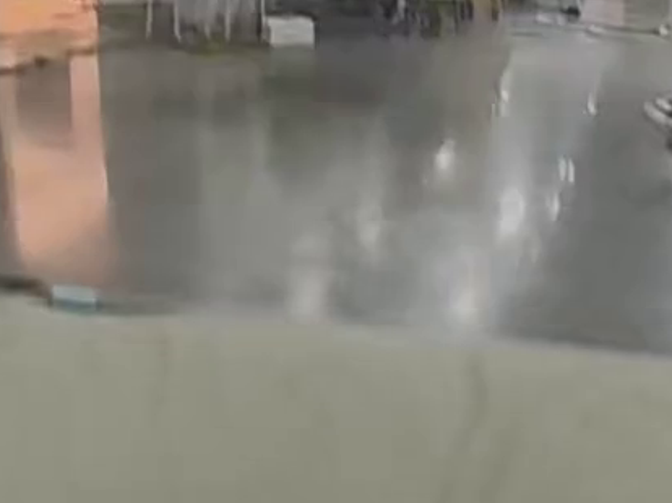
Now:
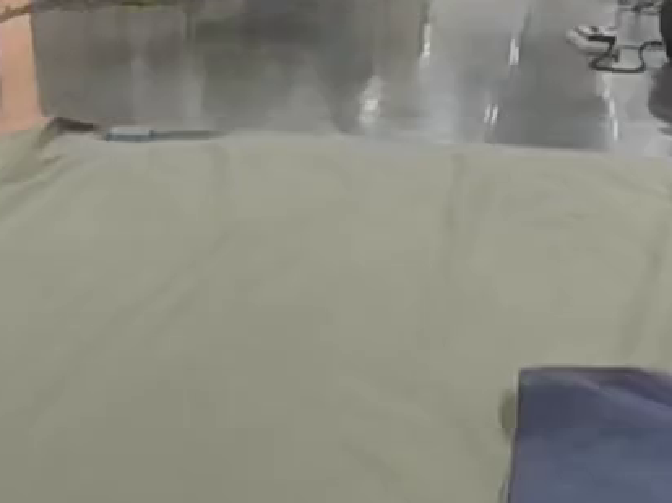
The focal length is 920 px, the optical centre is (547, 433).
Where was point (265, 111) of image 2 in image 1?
[333, 168]
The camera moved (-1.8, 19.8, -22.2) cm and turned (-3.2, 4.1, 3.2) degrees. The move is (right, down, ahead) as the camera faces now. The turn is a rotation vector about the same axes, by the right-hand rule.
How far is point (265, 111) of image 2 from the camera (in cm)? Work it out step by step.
In image 1: (333, 168)
Lens distortion: too large to triangulate
Depth by eye ≈ 301.3 cm
